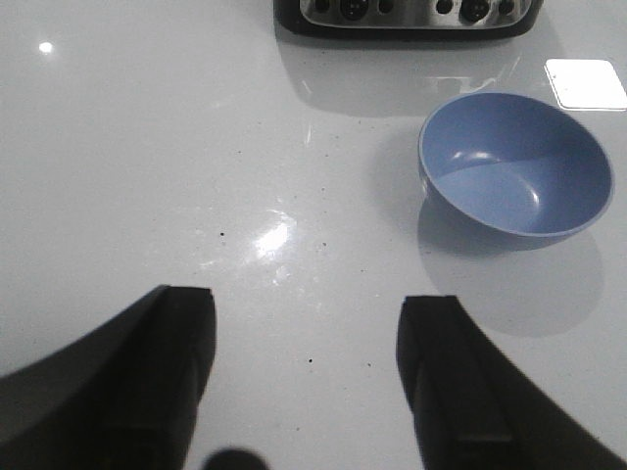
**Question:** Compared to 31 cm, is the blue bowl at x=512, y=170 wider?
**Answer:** no

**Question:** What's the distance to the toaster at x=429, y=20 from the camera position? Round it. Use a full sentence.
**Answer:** Along the camera's viewing axis, the toaster at x=429, y=20 is 46 cm out.

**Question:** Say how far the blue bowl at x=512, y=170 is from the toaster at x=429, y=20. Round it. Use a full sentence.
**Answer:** The vector from the blue bowl at x=512, y=170 to the toaster at x=429, y=20 has a length of 17 cm.

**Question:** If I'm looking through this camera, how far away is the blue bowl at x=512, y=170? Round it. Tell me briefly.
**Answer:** The blue bowl at x=512, y=170 sits 40 cm from the camera.

